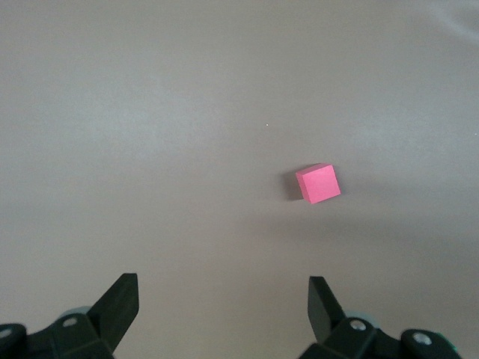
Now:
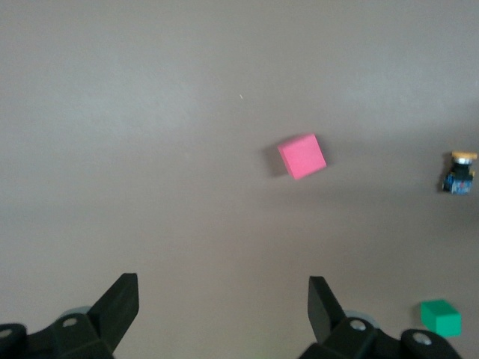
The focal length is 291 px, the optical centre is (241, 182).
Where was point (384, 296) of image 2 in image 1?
[383, 325]
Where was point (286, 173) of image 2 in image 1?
[301, 197]
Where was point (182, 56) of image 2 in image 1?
[218, 83]
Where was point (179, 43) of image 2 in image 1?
[217, 72]
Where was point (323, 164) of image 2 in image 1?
[338, 193]
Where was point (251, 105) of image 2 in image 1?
[275, 133]
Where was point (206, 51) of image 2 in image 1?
[240, 82]
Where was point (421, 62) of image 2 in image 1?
[429, 111]
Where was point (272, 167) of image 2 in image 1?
[288, 191]
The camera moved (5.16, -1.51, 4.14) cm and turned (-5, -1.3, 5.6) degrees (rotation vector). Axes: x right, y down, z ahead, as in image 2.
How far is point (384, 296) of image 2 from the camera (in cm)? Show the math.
In image 1: (383, 325)
Lens distortion: small
Corrected for the turn = (383, 325) rotated by (5, 1.3, -5.6) degrees = (398, 282)
Disparity in x = 398 - 384 = 14 px
Pixels from centre = 398 - 241 = 157 px
Depth = (focal length · move right - pixels from centre · move ahead) / disparity = (291 · 5.16 - 157 · 4.14) / 14 = (1501.56 - 649.98) / 14 = 851.58 / 14 = 60.8 cm
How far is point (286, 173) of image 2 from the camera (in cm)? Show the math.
In image 1: (301, 197)
Lens distortion: small
Corrected for the turn = (301, 197) rotated by (5, 1.3, -5.6) degrees = (308, 165)
Disparity in x = 308 - 286 = 22 px
Pixels from centre = 308 - 241 = 67 px
Depth = (focal length · move right - pixels from centre · move ahead) / disparity = (291 · 5.16 - 67 · 4.14) / 22 = (1501.56 - 277.38) / 22 = 1224.18 / 22 = 55.6 cm
